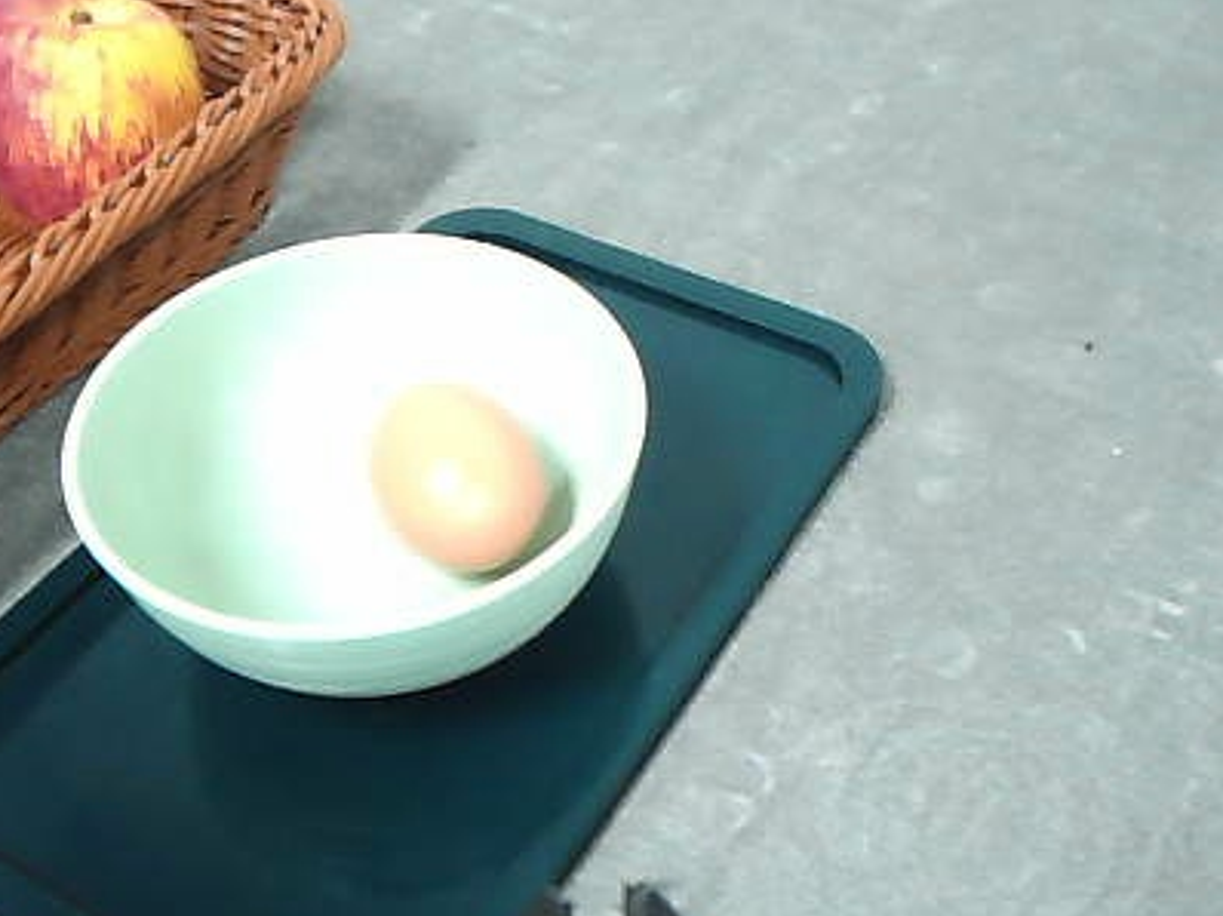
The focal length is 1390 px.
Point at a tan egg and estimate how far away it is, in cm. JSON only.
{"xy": [465, 481], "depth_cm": 33.7}
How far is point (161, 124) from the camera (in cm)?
41.4
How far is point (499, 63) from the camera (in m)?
0.527
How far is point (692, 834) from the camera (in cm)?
32.1
